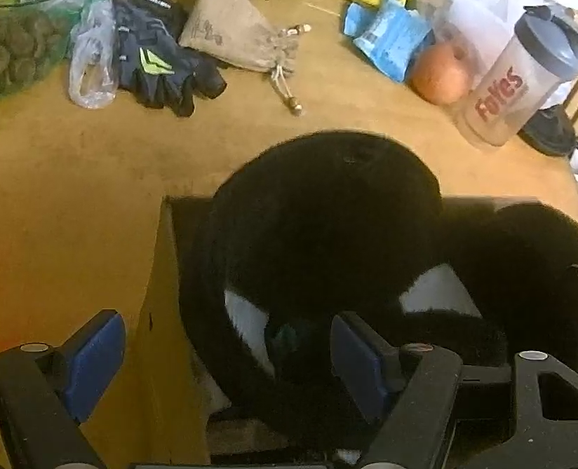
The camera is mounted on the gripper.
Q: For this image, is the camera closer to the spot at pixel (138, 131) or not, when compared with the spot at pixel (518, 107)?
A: yes
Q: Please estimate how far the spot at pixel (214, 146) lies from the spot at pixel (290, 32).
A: about 18.7 cm
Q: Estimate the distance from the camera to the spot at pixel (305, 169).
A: about 22.7 cm
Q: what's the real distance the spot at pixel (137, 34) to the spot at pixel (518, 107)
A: about 42.4 cm
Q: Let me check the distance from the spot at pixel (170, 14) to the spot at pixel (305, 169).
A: about 36.3 cm
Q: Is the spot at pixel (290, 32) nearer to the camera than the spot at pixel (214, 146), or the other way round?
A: the spot at pixel (214, 146)
